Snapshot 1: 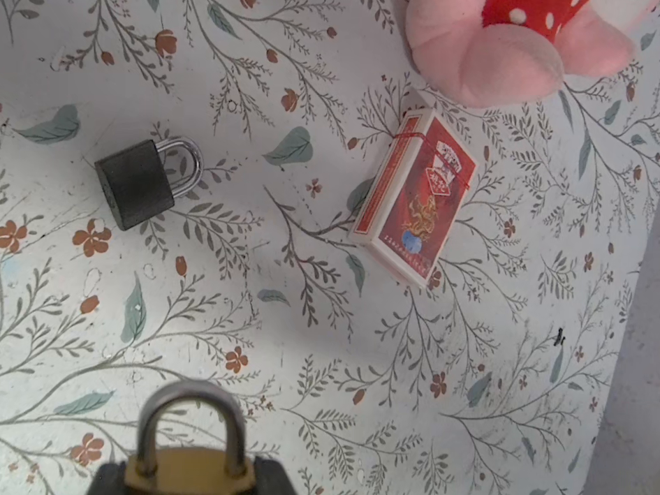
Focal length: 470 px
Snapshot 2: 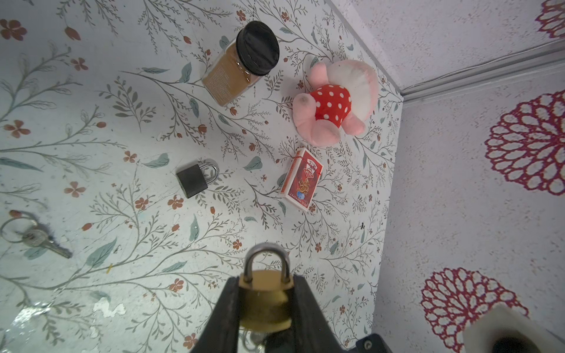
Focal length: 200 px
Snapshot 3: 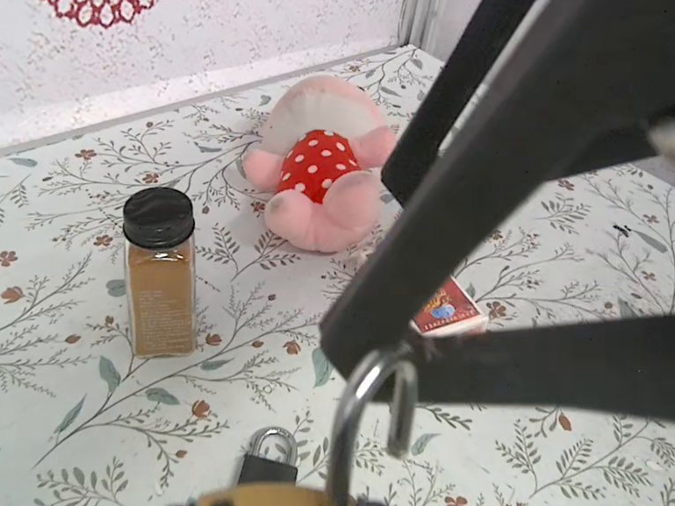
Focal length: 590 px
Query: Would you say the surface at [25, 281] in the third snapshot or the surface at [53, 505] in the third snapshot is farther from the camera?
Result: The surface at [25, 281] in the third snapshot
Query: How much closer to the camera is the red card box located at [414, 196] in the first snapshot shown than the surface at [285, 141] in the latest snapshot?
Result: 8.4 inches
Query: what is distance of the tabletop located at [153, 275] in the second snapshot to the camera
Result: 9.1 inches
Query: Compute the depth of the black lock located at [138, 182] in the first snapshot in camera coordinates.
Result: 7.7 inches
